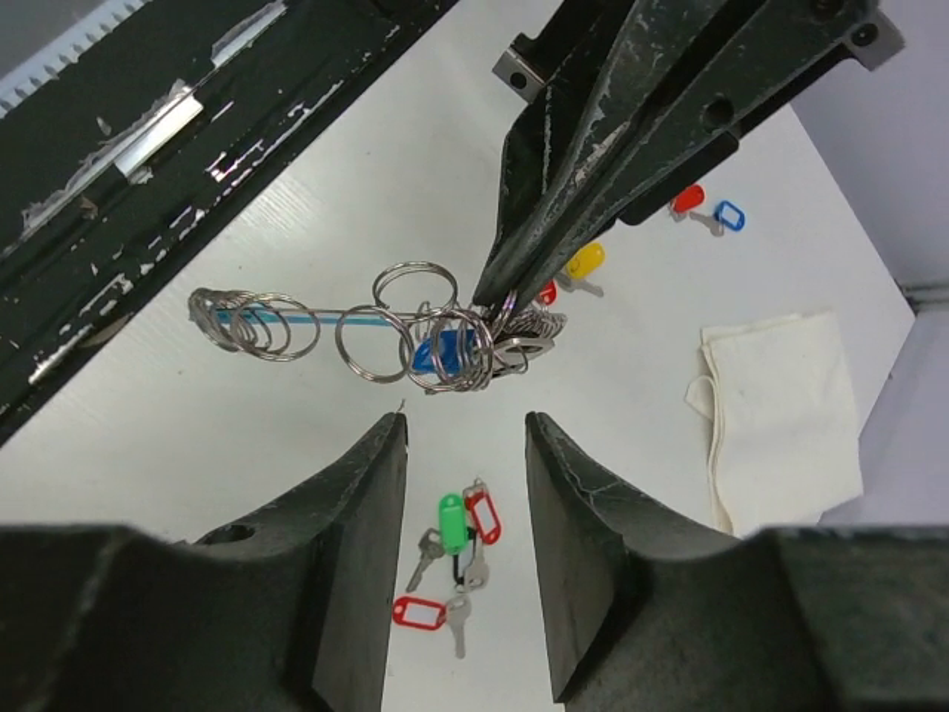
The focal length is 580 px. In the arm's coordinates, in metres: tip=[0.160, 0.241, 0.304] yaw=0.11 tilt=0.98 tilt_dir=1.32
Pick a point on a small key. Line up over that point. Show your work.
Small key: at (430, 545)
Where the gripper would land: (268, 381)
Error right in the image ≈ 0.124 m
Error up in the image ≈ -0.133 m
Image right, in the arm's axes = (cos(yaw), sin(yaw)) = (cos(0.11), sin(0.11)) = (0.994, 0.110)
Image up, in the arm's axes = (-sin(yaw), cos(yaw)) = (-0.110, 0.994)
Move = error right × image right + error up × image up = 0.124 × (0.994, 0.110) + (-0.133) × (-0.110, 0.994) = (0.138, -0.119) m
Target = tip + move = (0.160, 0.241) + (0.138, -0.119) = (0.298, 0.122) m
Length of the move = √(0.138² + (-0.119)²) = 0.182 m
Already lined up (within 0.02 m)? 0.182 ≥ 0.02, so no
